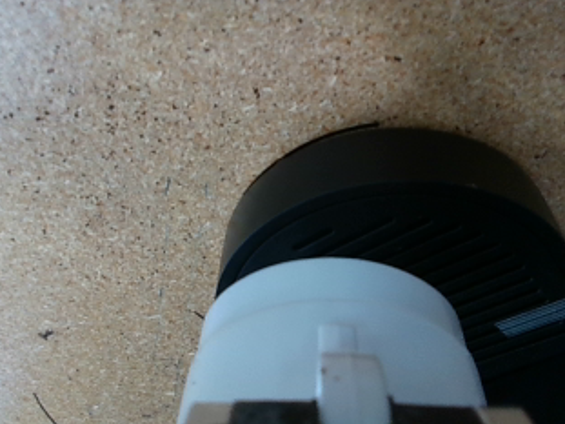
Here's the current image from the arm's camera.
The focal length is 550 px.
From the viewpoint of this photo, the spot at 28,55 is 163 millimetres away.
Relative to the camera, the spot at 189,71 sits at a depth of 164 millimetres.
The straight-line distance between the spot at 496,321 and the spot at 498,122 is 66 millimetres.
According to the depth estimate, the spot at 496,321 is 186 millimetres from the camera.
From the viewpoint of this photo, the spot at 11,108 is 175 millimetres away.
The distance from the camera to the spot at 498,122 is 171 millimetres.
